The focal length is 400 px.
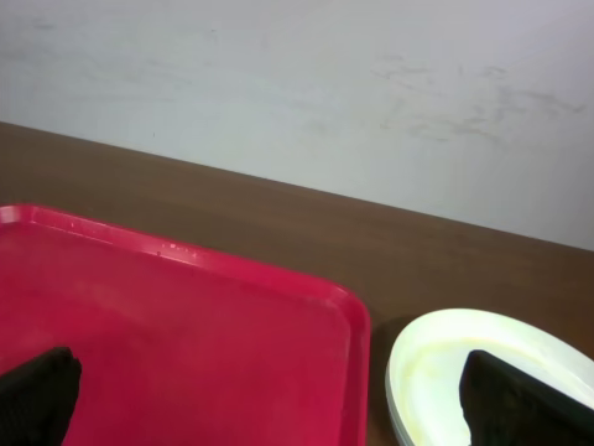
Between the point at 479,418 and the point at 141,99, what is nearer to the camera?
the point at 479,418

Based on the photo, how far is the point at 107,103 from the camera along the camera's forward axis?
631mm

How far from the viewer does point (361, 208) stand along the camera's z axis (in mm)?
602

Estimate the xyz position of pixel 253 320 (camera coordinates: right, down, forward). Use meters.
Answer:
(-0.039, 0.086, 0.352)

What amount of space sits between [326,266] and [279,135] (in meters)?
0.247

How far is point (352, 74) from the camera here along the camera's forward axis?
553 millimetres

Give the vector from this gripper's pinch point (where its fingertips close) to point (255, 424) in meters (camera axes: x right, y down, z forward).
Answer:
(-0.020, 0.099, 0.170)

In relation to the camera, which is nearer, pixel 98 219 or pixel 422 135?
pixel 98 219

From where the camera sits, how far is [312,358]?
1.067ft

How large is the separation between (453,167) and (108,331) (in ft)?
1.617

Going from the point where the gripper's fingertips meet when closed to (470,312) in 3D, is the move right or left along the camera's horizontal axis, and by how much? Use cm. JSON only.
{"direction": "right", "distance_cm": 15.9}

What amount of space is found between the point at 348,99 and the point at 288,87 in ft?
0.283

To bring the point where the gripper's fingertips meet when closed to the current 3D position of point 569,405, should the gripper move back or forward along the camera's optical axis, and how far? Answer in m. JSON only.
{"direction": "back", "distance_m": 0.025}

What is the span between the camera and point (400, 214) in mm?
606

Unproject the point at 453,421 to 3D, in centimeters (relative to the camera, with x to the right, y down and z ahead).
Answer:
(11.0, 14.0, 29.0)

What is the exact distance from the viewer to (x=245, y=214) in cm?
52.5

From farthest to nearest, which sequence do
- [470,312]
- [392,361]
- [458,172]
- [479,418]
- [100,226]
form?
[458,172] > [100,226] > [470,312] > [392,361] > [479,418]

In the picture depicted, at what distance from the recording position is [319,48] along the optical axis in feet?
1.790

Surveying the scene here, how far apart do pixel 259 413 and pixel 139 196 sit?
350 mm

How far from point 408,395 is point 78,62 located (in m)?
0.651

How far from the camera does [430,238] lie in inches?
21.94

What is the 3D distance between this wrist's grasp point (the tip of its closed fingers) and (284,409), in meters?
0.207

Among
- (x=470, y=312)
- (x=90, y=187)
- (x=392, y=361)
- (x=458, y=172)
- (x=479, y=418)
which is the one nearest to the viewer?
(x=479, y=418)

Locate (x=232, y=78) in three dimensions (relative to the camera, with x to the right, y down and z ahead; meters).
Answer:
(-0.096, -0.211, 0.582)

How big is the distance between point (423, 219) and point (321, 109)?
0.221 meters

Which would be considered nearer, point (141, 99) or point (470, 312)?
point (470, 312)

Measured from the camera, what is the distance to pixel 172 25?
1.842 feet
